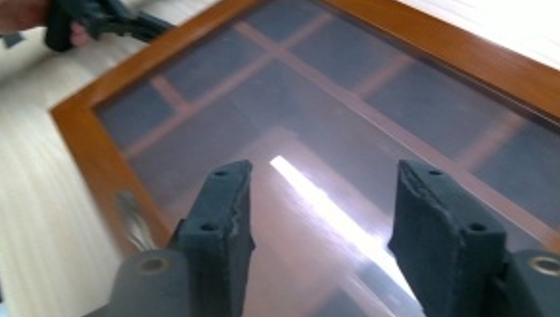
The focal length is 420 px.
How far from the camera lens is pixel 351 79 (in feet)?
0.787

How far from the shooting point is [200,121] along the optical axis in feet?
0.789

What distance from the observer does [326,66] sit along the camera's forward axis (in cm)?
25.0

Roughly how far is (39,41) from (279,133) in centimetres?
34.5

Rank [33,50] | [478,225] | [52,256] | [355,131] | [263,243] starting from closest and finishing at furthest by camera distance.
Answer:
[478,225] < [263,243] < [355,131] < [52,256] < [33,50]

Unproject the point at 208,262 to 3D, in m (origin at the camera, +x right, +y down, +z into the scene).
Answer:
(-0.012, 0.018, 0.072)

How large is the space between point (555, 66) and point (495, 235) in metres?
0.241

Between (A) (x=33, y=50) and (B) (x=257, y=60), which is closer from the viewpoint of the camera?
(B) (x=257, y=60)

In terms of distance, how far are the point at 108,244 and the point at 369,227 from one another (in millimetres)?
164

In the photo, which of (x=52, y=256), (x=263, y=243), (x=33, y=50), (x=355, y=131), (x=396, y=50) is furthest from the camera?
(x=33, y=50)

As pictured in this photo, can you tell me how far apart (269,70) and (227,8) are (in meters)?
0.070

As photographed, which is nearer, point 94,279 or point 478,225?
point 478,225

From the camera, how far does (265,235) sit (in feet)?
0.648

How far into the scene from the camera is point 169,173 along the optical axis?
22.2cm

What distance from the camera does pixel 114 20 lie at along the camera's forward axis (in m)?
0.330

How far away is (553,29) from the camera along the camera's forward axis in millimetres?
275

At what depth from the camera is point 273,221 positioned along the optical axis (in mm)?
201

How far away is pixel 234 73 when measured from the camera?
0.850ft

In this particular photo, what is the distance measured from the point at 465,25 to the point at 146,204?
0.818ft

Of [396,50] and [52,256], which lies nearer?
[396,50]

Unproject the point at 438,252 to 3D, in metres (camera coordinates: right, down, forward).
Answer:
(0.031, 0.018, 0.080)

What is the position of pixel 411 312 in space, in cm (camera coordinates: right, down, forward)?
(5.2, 6.1, 16.3)

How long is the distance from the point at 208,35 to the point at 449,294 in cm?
24.6
